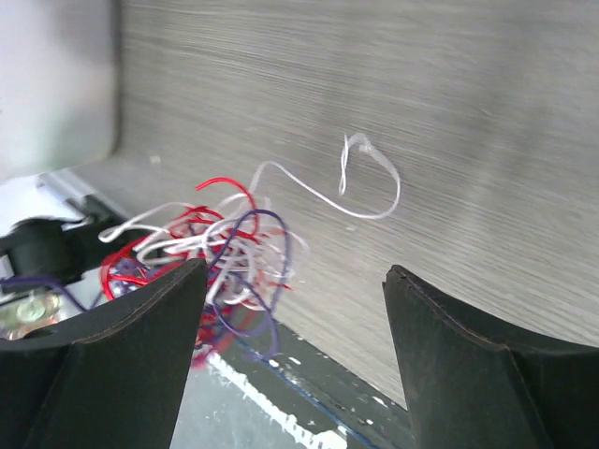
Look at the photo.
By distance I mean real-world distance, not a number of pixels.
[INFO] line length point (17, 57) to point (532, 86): 17 inches.
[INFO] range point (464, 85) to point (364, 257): 5 inches.
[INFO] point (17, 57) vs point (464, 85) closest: Point (464, 85).
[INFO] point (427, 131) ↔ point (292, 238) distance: 6 inches.
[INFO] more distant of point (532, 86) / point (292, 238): Point (292, 238).
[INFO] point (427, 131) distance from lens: 9 inches.
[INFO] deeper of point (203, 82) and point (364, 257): Point (203, 82).
